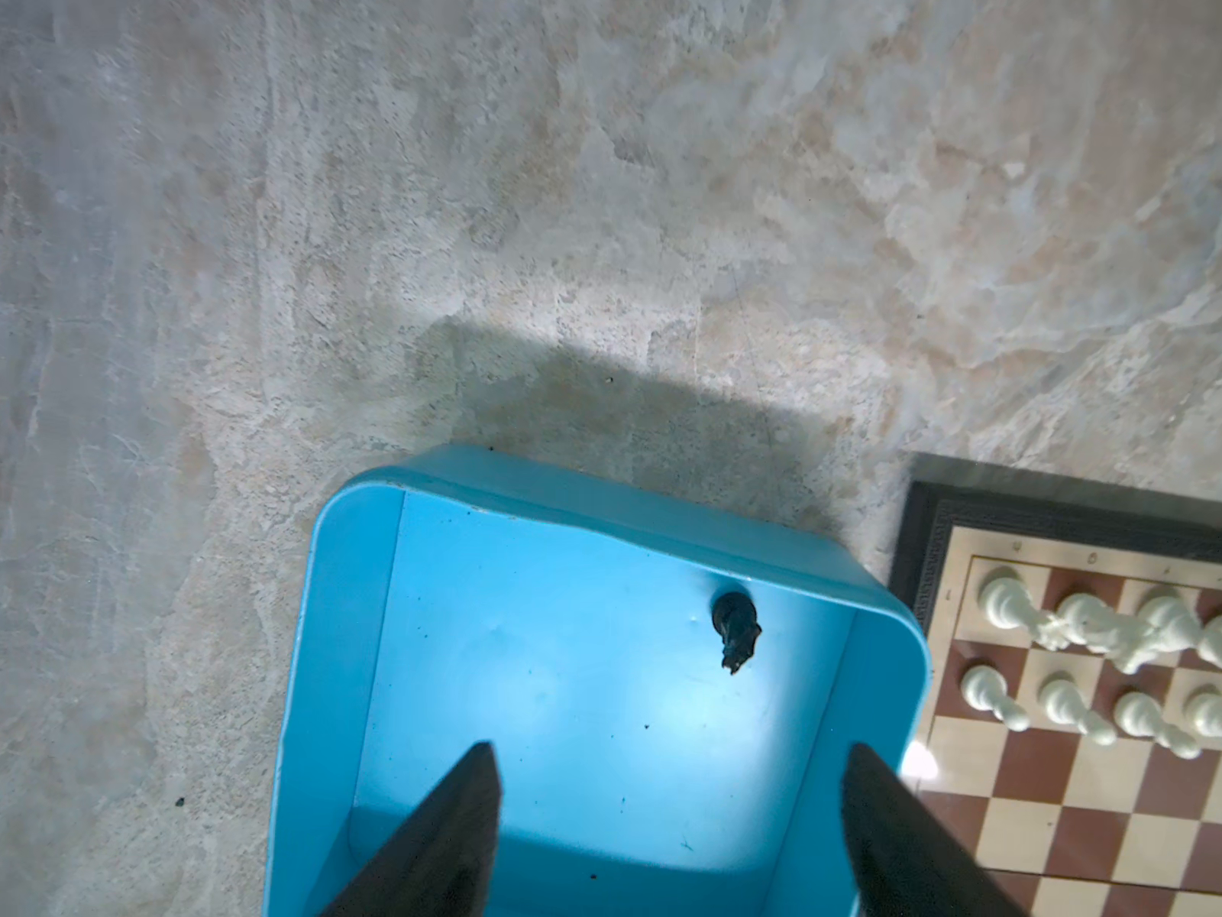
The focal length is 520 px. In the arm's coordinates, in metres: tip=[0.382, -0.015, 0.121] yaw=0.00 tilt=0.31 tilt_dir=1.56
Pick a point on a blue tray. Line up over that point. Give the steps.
Blue tray: at (512, 590)
Spot straight below the gripper: (662, 563)
Gap right in the image ≈ -0.059 m
Gap up in the image ≈ -0.009 m
Image right, in the arm's axes = (cos(yaw), sin(yaw)) = (cos(0.00), sin(0.00)) = (1.000, 0.000)
Image up, in the arm's axes = (-sin(yaw), cos(yaw)) = (0.000, 1.000)
Move = gap right × image right + gap up × image up = -0.059 × (1.000, 0.000) + (-0.009) × (0.000, 1.000) = (-0.059, -0.009) m
Goal = tip + move = (0.382, -0.015) + (-0.059, -0.009) = (0.323, -0.024) m
Length of the move = √((-0.059)² + (-0.009)²) = 0.060 m
Lined up already (within 0.02 m)? 0.060 ≥ 0.02, so no
